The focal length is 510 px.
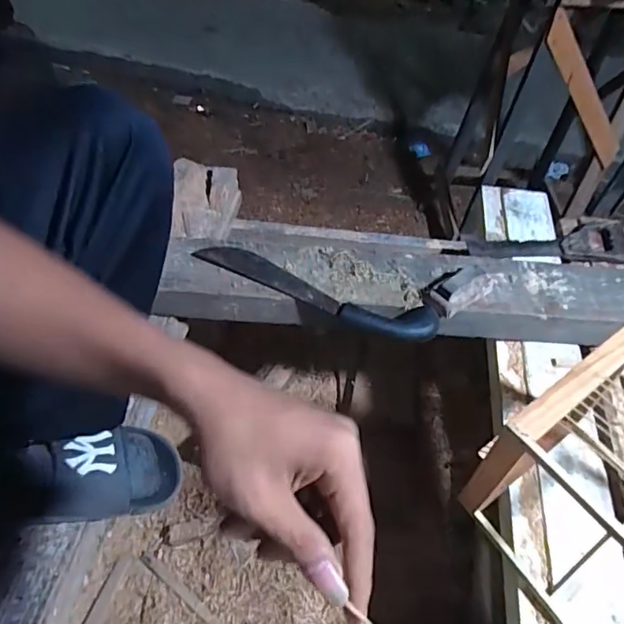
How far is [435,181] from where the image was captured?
6.748 ft

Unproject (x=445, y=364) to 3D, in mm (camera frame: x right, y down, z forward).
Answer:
(369, 145, 1393)

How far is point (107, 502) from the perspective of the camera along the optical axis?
0.595 metres

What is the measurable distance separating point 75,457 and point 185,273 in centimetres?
29.6

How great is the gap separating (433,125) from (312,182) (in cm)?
74.2

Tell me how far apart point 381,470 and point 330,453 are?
91.3 cm

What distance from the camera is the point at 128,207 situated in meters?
0.455

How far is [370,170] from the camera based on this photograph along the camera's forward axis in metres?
2.164

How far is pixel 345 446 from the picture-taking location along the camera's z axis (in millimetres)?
268

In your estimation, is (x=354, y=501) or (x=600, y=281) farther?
(x=600, y=281)

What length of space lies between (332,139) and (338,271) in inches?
67.56

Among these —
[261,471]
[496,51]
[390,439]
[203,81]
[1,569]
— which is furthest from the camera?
[203,81]

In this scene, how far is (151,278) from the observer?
18.59 inches

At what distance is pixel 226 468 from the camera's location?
263 mm

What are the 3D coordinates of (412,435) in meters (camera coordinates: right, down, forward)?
(0.225, 0.272, 1.128)

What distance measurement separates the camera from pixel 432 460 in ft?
3.594

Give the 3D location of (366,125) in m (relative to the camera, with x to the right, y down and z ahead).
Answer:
(0.260, -0.892, 2.372)

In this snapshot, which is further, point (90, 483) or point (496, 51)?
point (496, 51)

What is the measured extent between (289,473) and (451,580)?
86.0 centimetres

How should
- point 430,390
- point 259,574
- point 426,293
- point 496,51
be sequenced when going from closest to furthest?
point 426,293
point 259,574
point 430,390
point 496,51

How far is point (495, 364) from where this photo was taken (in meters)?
0.796

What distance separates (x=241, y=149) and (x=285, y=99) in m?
0.547

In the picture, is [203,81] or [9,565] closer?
[9,565]
